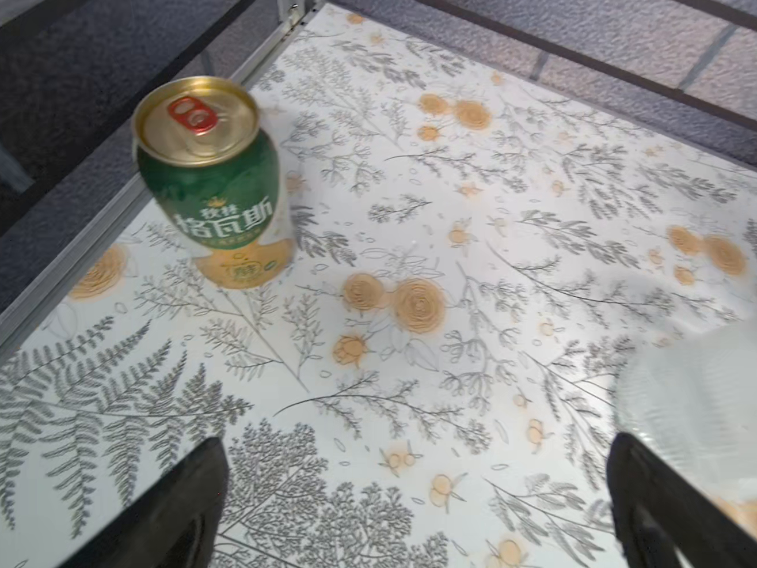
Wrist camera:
Operator: What left-right and up-down translation of the end effector aligns it with the green can at (x=205, y=153), leaving depth alone? [centimeters] Number only. Positive means left and up.
Robot: +9.2, +3.9
Operator: Looking down the gripper's axis, how far ahead of the tips is the green can at (x=205, y=153)? [centimeters] Number only.
Robot: 10.7
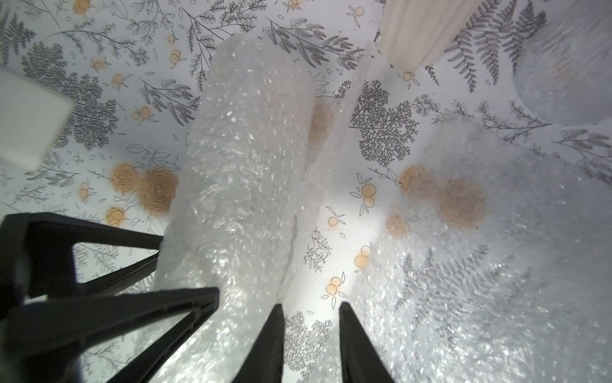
Operator: What left-right and up-down translation of the end effector aligns it with the bubble wrap at (x=243, y=204), leaving depth alone? [centimeters] Number only. Count left and up as positive.
Robot: +4.6, +1.6
Operator: Looking down the gripper's axis, how far ahead of the tips is the bubble wrap at (x=243, y=204)? [centimeters] Number only.
Robot: 6.5
